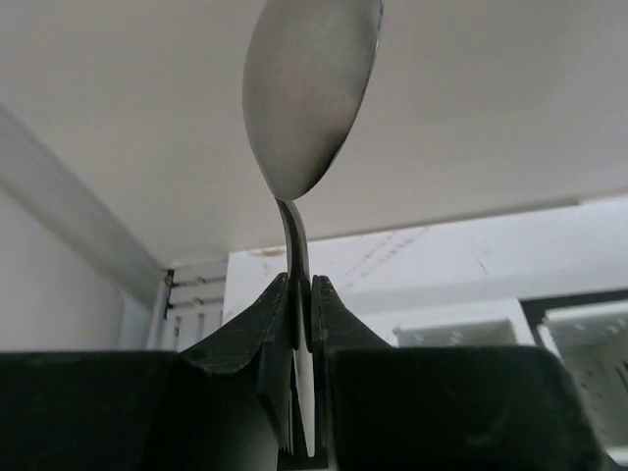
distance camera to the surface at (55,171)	427 mm
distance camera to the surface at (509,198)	435 mm
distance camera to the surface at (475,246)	431 mm
